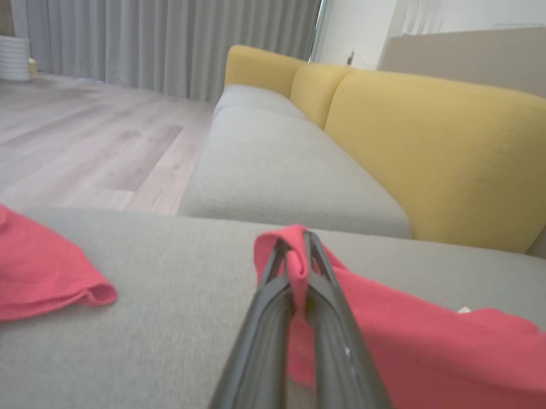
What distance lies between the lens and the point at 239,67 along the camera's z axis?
2.671m

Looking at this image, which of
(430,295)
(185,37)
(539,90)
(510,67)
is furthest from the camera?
(185,37)

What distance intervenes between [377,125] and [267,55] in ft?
6.621

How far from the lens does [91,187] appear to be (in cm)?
120.8

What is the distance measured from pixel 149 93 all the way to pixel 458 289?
3693 mm

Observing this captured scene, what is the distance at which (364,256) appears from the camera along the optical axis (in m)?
0.402

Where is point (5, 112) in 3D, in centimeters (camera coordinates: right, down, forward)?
(-170.1, -58.8, 184.7)

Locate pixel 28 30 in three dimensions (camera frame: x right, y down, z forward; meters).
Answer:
(-2.637, -1.875, 3.117)

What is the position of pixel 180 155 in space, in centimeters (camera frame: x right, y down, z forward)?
(-55.1, -29.0, 172.9)

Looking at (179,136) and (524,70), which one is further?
(179,136)

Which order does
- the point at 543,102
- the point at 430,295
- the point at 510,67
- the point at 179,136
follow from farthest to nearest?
the point at 179,136 > the point at 510,67 > the point at 543,102 > the point at 430,295

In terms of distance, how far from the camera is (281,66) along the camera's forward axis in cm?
264.7

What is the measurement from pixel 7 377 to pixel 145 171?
135.8cm

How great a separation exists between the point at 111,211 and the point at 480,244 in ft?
2.615

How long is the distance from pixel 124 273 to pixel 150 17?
377.6cm

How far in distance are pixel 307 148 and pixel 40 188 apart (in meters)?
1.055

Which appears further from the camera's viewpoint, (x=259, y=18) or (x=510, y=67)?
(x=259, y=18)

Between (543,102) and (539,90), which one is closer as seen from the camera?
(543,102)

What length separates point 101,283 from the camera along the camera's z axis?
26.0cm

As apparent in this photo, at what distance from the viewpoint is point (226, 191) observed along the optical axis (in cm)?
60.5

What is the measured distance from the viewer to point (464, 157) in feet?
1.994

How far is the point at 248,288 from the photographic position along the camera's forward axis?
0.304 meters

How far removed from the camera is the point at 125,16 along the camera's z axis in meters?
3.161
